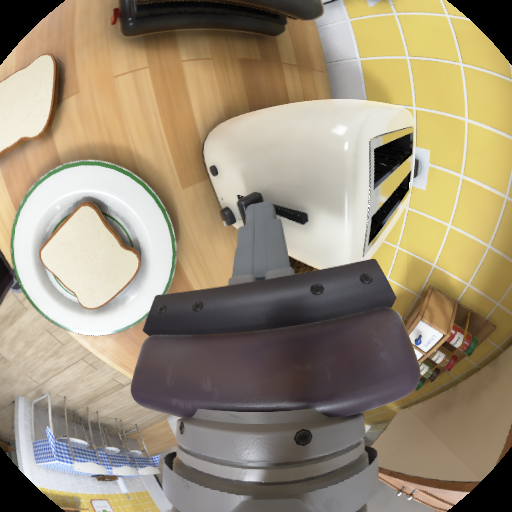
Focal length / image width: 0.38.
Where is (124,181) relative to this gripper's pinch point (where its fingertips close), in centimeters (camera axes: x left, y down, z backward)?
(14.4, -4.8, -0.9)

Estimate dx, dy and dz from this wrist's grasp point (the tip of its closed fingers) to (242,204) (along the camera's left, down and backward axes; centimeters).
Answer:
(1.6, -0.9, 0.8)

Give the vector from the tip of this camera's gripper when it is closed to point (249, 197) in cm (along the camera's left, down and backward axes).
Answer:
(1.1, -1.5, 0.6)

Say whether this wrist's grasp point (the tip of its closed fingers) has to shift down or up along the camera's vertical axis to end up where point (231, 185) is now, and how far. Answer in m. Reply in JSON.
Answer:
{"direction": "up", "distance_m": 0.043}

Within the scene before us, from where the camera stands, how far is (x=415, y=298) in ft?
1.188

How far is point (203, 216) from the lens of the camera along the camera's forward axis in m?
0.254

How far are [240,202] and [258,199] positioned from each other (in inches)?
0.59

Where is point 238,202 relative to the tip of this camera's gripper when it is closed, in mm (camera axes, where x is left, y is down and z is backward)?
(19, -11, 6)

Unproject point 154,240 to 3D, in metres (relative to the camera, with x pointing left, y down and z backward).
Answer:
(0.122, -0.019, -0.209)

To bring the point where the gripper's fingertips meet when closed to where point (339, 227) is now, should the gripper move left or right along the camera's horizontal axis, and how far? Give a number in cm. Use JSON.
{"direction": "right", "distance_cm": 5.1}

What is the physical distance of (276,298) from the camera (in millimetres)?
62

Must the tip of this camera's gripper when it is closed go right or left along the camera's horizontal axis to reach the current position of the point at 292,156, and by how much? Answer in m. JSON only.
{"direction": "right", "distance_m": 0.018}

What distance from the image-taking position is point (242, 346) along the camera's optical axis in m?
0.052

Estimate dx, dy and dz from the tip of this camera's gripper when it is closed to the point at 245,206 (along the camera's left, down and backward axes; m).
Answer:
(0.014, -0.007, 0.007)

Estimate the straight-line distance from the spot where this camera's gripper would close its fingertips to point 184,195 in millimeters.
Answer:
131

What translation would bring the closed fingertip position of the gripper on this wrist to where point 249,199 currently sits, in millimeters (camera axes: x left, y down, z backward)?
(11, -13, 7)

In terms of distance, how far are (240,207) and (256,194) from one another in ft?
0.055

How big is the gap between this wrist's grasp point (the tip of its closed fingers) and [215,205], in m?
0.131

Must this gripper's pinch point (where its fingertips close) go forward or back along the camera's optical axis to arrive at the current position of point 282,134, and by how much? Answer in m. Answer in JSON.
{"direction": "back", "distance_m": 0.041}
